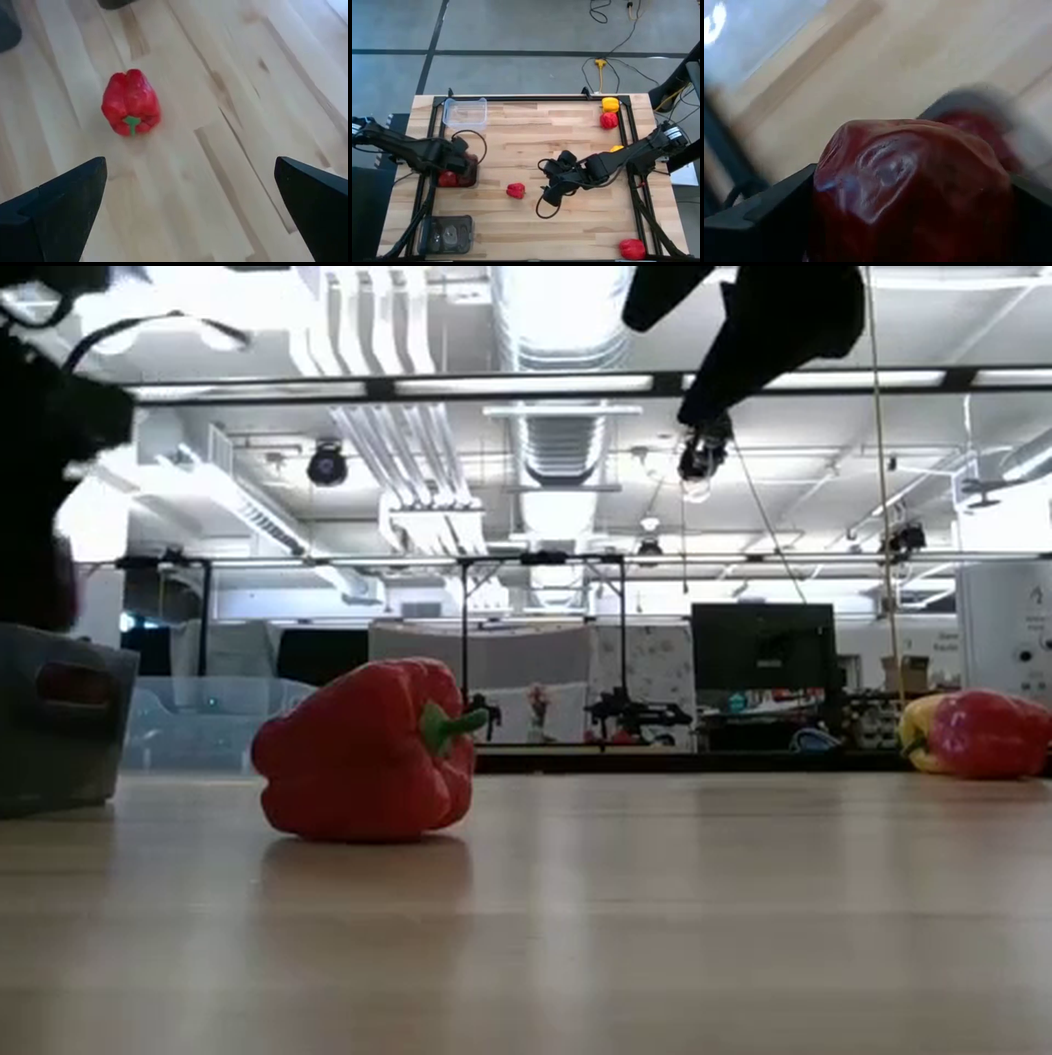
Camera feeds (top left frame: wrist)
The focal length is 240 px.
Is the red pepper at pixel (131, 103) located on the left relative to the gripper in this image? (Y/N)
Y
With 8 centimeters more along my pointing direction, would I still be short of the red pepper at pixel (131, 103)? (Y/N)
Y
